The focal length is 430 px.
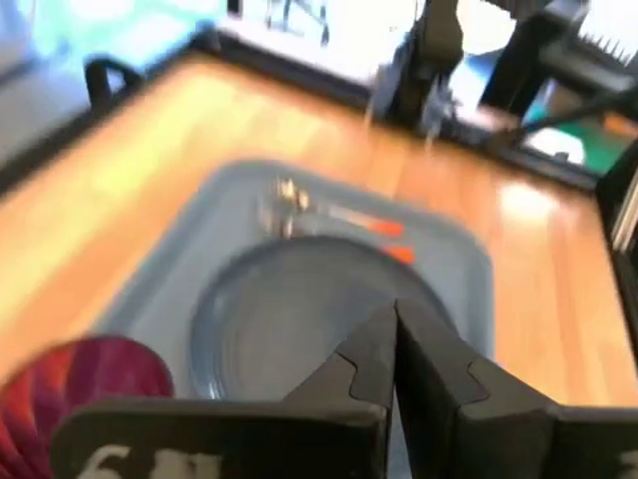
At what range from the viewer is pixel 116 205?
499 millimetres

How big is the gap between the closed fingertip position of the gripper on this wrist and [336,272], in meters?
0.36

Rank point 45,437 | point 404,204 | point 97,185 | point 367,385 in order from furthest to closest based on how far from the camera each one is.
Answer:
point 404,204, point 97,185, point 45,437, point 367,385

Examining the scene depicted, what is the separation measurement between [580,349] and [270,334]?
0.36 m

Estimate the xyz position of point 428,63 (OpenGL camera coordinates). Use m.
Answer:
(0.169, 0.269, -0.648)

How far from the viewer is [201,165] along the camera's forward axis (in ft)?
1.88

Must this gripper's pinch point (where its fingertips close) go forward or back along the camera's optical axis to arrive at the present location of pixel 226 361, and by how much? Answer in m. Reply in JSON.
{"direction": "forward", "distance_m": 0.285}

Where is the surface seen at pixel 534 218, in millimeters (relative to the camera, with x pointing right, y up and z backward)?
(334, 32, -640)

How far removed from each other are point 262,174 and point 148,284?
21.5cm

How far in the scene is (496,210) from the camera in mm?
633

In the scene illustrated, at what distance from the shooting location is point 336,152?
2.144ft

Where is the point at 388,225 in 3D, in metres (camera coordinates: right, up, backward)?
(0.091, 0.018, -0.554)

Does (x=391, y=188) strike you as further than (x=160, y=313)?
Yes

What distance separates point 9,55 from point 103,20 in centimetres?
62.2

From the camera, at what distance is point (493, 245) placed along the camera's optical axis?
57.8cm

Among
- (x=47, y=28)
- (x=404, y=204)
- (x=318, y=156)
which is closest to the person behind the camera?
(x=404, y=204)

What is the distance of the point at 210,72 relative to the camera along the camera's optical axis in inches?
28.90

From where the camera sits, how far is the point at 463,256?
538mm

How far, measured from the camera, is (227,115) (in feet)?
2.17

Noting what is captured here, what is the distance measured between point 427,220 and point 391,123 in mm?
239

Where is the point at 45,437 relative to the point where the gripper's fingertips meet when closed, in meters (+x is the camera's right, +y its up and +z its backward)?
(-0.159, -0.082, -0.121)

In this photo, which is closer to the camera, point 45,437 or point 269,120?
point 45,437

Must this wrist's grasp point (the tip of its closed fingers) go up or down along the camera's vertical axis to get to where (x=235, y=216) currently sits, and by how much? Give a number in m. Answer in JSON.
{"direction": "up", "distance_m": 0.047}

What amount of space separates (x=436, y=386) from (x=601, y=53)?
3.975ft

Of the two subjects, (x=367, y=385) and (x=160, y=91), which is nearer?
(x=367, y=385)

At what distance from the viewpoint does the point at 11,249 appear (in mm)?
435

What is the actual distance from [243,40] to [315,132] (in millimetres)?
265
